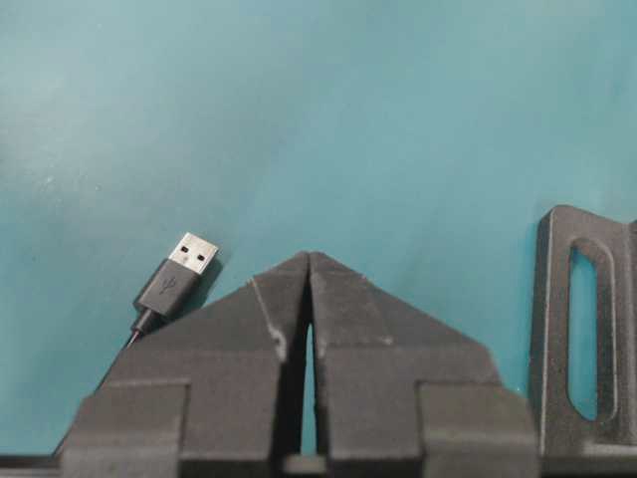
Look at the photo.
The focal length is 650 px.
measured depth of the spot at pixel (411, 214) ... 23.7 cm
the spot at pixel (549, 195) vs the spot at pixel (409, 285) nearer ... the spot at pixel (409, 285)
farther object (the spot at pixel (571, 49) | the spot at pixel (204, 24)) ... the spot at pixel (571, 49)
the spot at pixel (608, 247) depth ... 23.6 cm
the spot at pixel (369, 164) depth ... 24.5 cm
